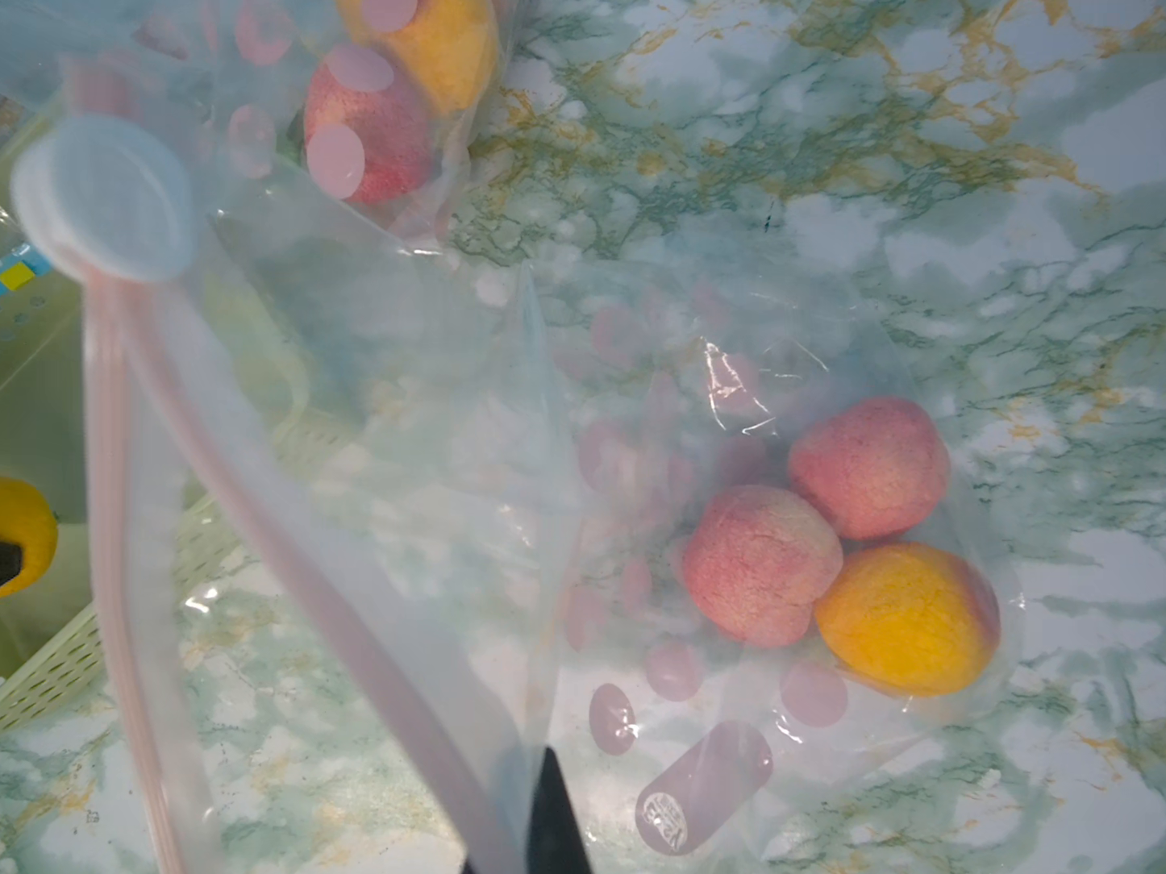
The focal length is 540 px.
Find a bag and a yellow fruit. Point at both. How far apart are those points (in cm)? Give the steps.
Bag: at (794, 599), depth ≈ 23.9 cm
Yellow fruit: at (907, 609), depth ≈ 21.9 cm
Difference across the image ≈ 3.5 cm
Depth difference = 23.9 − 21.9 = 2.0 cm
Distance = √(difference across the image² + depth difference²) = √(3.5² + 2.0²) = 4.0 cm
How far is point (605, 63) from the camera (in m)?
0.32
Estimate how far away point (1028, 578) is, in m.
0.27
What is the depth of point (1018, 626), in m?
0.27
